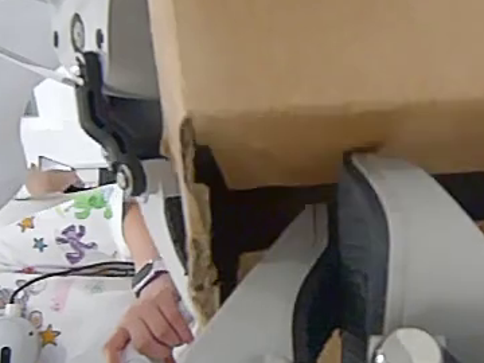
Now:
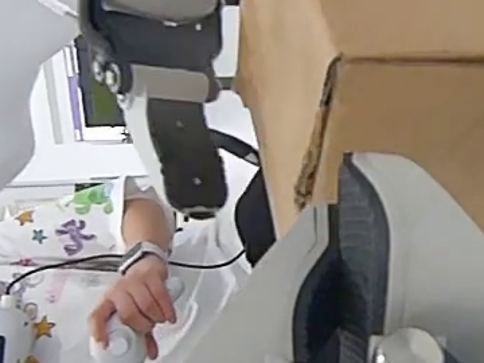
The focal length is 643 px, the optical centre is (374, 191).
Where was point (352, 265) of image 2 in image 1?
on the gripper
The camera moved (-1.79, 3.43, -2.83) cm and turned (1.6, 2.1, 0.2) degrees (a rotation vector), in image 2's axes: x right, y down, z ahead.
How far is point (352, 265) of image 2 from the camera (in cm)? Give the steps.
Match in image 1: it moves with the camera, so can't triangulate
Depth ≈ 11.0 cm
